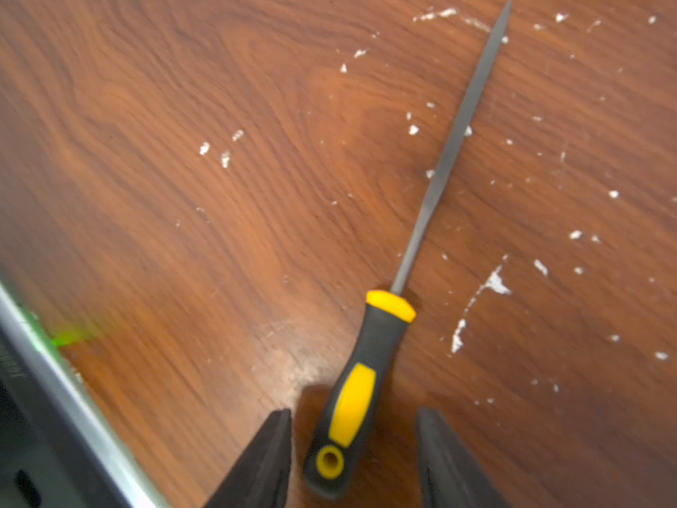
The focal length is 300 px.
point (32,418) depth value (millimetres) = 110
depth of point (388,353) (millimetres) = 97
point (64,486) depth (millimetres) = 105
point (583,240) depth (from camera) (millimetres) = 104
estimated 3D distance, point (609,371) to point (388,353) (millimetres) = 71
